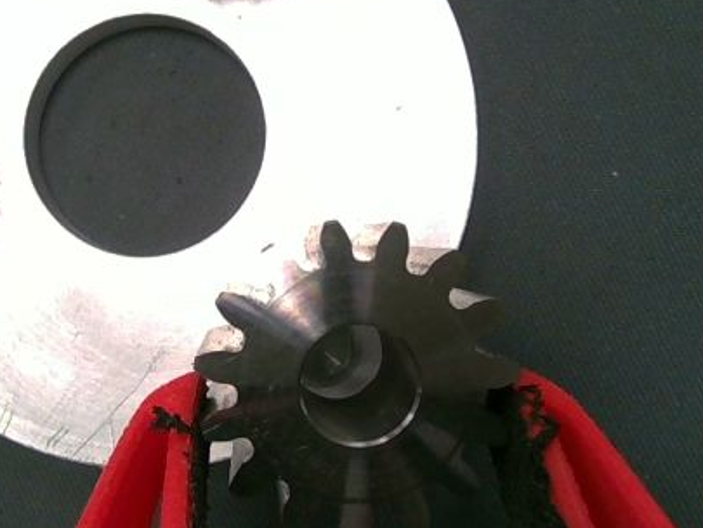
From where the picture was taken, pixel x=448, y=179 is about 14.2 centimetres away.
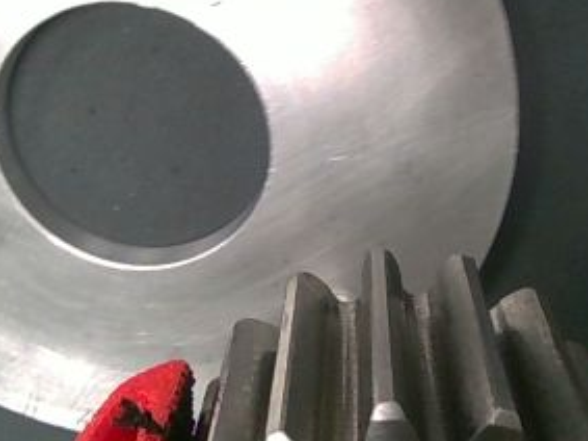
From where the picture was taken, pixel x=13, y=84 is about 15.0 centimetres away.
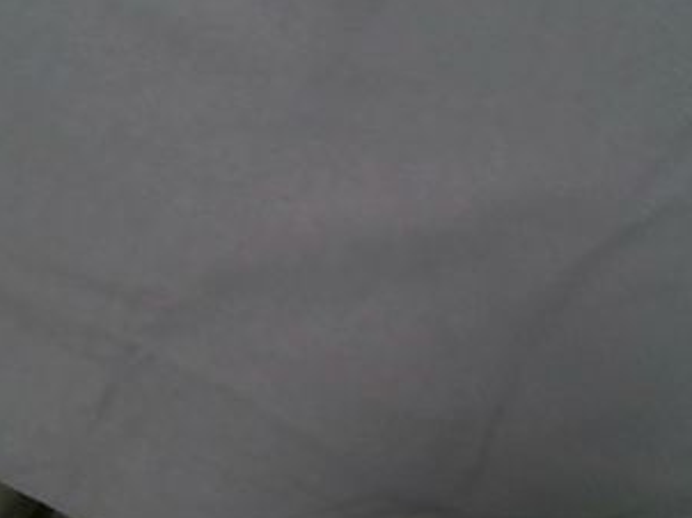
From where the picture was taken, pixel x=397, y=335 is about 28.5 centimetres away.
